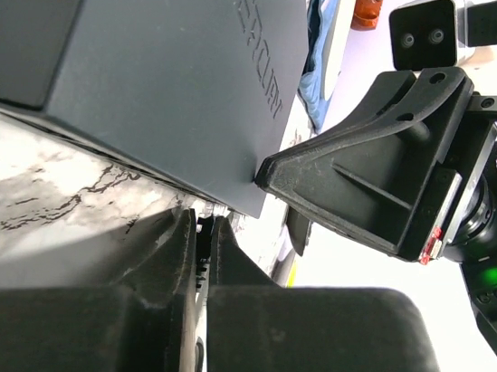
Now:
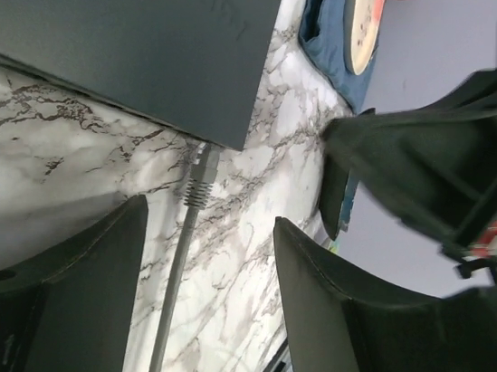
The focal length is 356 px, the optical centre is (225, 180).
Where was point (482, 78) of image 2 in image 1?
moved
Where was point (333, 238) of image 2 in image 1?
[300, 253]
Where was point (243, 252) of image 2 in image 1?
hidden
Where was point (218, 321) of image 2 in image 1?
hidden
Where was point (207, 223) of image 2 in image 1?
hidden
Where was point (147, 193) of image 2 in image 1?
hidden
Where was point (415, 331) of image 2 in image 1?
on the gripper
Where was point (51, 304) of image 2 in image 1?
on the gripper
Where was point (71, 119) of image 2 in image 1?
[149, 175]
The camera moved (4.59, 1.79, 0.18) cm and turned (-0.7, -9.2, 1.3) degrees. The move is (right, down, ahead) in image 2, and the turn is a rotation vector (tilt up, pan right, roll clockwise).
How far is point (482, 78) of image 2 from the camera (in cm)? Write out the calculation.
Match in image 1: it moved, so can't triangulate
Depth ≈ 19.5 cm
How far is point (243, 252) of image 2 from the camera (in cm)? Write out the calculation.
Match in image 1: hidden, so can't triangulate
Depth ≈ 29.9 cm
